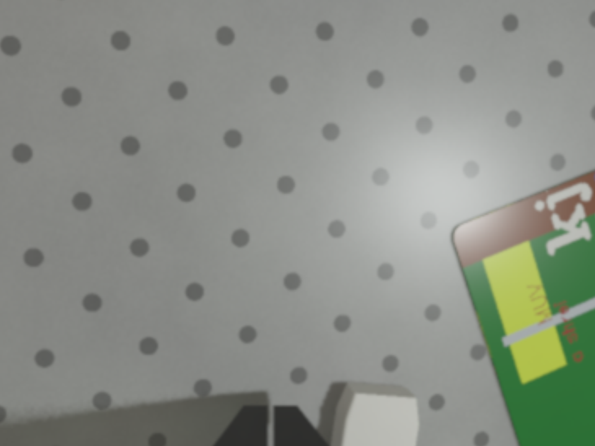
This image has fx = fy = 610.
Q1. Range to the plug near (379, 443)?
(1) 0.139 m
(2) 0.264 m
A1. 1

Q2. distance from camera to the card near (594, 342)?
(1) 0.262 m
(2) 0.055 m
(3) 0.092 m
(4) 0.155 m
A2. 4

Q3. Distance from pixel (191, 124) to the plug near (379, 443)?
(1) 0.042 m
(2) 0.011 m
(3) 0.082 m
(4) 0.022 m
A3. 3

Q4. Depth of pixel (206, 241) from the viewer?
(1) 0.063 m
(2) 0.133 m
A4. 2

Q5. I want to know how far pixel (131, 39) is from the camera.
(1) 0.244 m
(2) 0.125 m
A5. 2

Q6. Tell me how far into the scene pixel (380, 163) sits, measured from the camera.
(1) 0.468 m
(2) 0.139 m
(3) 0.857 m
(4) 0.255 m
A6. 2

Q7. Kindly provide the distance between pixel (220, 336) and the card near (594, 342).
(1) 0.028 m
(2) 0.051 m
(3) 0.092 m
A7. 3

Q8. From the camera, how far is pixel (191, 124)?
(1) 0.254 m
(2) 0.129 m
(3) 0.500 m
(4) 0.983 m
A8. 2

